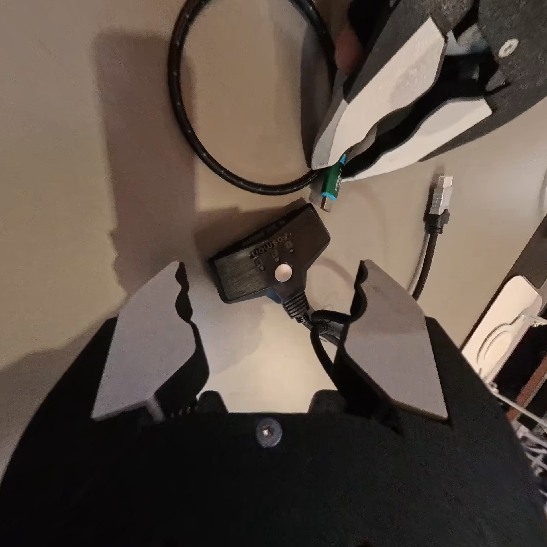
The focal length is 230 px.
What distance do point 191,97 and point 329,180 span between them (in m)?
0.102

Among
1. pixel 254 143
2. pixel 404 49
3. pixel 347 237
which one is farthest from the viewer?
pixel 347 237

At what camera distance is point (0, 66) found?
0.108m

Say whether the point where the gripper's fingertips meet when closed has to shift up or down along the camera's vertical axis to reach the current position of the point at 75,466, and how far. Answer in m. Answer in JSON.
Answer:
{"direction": "down", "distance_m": 0.049}

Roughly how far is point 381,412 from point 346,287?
0.181 meters

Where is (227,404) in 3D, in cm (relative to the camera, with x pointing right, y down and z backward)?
(-4.5, 12.9, -22.6)

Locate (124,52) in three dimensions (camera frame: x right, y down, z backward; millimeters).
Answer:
(-79, -117, -122)

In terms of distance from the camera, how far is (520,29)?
89 mm

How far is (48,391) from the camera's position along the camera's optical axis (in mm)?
161

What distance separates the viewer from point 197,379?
2.85 inches

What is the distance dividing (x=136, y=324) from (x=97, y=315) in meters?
0.104

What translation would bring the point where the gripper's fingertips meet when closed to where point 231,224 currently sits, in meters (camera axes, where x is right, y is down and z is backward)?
(-0.031, -0.028, -0.027)

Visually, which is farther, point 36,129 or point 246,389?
point 246,389

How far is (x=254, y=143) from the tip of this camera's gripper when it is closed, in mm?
84

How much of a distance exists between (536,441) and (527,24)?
73.13 inches

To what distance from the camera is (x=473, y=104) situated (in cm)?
11.9

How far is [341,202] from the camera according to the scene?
0.201 meters

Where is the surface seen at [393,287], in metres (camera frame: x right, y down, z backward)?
(0.053, 0.006, -0.101)

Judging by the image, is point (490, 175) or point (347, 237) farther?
point (490, 175)

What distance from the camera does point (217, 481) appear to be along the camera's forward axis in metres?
0.043

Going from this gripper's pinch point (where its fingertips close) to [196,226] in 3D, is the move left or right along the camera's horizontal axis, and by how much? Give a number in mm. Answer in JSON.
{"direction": "left", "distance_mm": 54}

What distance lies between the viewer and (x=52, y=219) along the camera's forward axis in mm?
132

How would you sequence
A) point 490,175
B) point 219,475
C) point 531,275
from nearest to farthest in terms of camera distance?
point 219,475 → point 490,175 → point 531,275

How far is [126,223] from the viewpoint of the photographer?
0.147m

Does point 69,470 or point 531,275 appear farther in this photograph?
point 531,275

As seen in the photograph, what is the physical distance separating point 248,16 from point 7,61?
0.412ft

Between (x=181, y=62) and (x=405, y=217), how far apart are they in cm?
22.3
